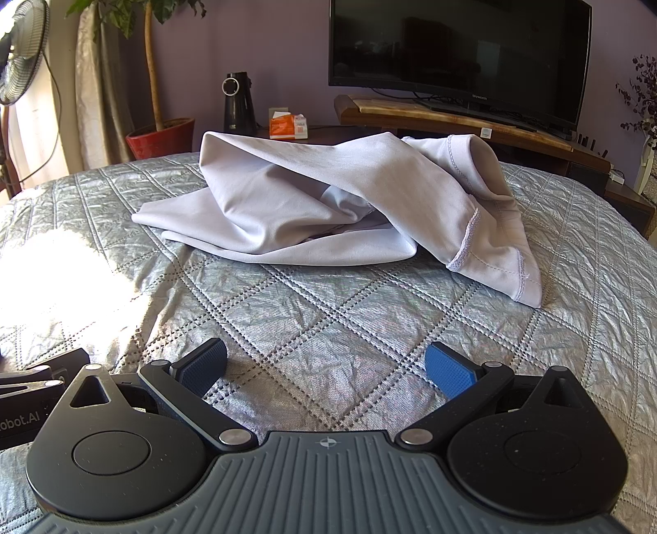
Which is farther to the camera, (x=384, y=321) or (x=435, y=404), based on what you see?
(x=384, y=321)

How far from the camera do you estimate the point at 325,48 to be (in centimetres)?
98.6

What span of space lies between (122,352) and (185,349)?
0.04m

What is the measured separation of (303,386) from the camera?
0.14m

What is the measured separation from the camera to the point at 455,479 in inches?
1.65

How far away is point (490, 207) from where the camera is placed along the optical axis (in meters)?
0.23

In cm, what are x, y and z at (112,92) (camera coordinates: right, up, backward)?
(-80.4, 67.8, -74.3)

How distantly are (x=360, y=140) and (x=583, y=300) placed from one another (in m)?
0.23

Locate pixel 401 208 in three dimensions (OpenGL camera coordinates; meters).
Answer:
(0.048, 0.042, -0.187)

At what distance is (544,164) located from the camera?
35.32 inches

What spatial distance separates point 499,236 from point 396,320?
0.12 m

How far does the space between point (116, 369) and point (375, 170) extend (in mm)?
206

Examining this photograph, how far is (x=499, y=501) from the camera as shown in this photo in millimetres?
33

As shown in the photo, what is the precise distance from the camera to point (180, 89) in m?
1.03

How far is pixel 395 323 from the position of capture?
167 mm

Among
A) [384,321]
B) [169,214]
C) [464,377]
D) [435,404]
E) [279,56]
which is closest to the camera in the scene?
[464,377]

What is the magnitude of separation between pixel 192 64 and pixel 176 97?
170mm

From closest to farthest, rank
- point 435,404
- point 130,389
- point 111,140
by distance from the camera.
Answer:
point 130,389 < point 435,404 < point 111,140

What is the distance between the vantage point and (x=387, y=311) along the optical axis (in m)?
0.17

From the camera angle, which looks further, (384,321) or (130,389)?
(384,321)

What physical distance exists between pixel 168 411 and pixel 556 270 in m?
0.28

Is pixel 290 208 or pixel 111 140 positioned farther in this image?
pixel 111 140

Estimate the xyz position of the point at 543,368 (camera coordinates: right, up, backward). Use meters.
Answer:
(0.127, -0.056, -0.136)
